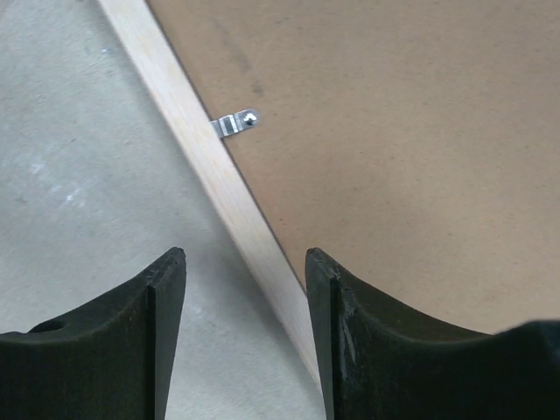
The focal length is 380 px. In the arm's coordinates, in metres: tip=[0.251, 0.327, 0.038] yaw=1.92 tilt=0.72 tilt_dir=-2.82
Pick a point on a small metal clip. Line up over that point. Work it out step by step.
Small metal clip: at (238, 122)
Spot straight below the gripper: (244, 243)
Gap right in the picture ≈ -0.003 m
Gap up in the picture ≈ 0.052 m
Picture right, in the arm's axes = (cos(yaw), sin(yaw)) = (cos(1.92), sin(1.92)) = (-0.342, 0.940)
Picture up, in the arm's axes = (-sin(yaw), cos(yaw)) = (-0.940, -0.342)
Move = gap right × picture right + gap up × picture up = -0.003 × (-0.342, 0.940) + 0.052 × (-0.940, -0.342) = (-0.048, -0.021) m
Target = tip + move = (0.251, 0.327) + (-0.048, -0.021) = (0.203, 0.306) m
Distance to move = √((-0.048)² + (-0.021)²) = 0.052 m
Already lined up (within 0.02 m)? 0.052 ≥ 0.02, so no
